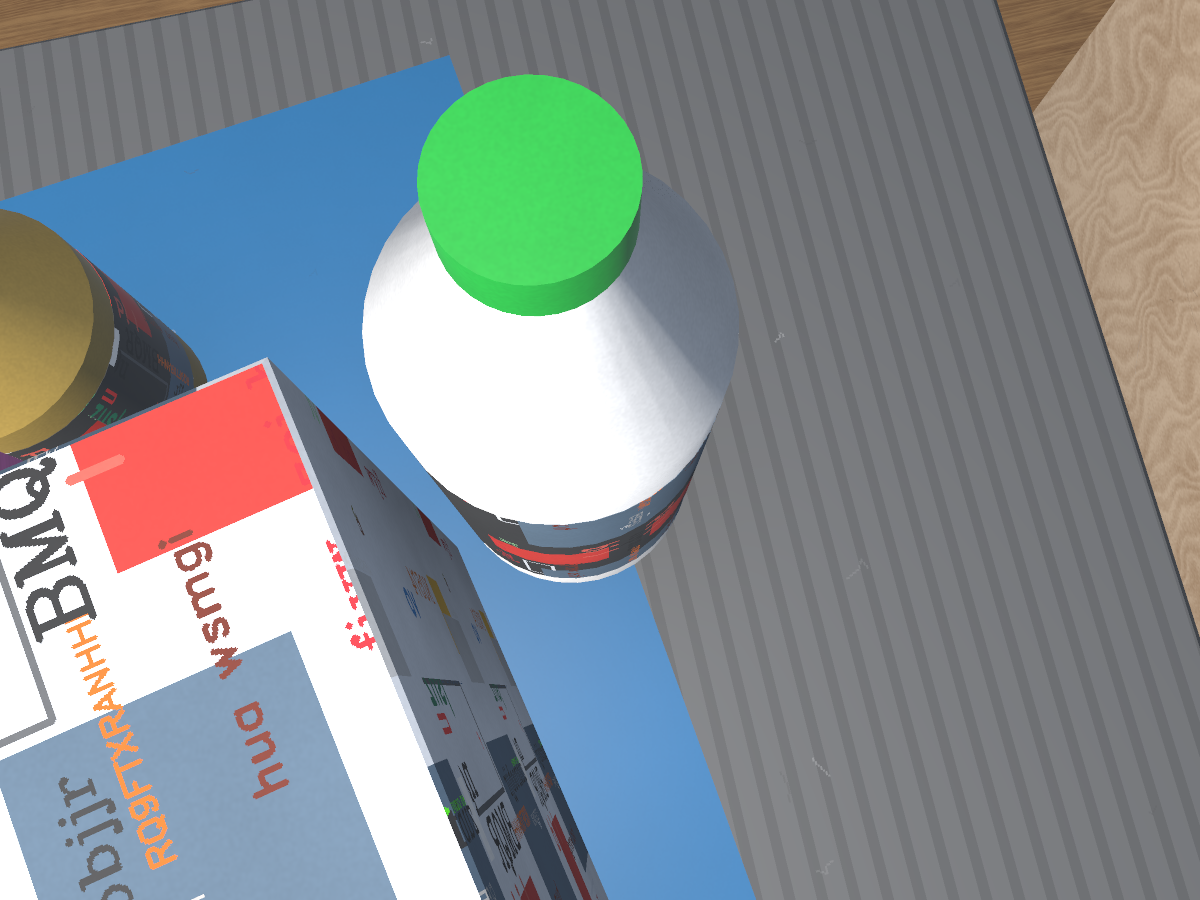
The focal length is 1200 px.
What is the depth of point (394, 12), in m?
0.393
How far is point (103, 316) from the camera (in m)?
0.289
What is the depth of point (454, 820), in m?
0.144
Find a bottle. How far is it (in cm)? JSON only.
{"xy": [558, 372], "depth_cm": 18.7}
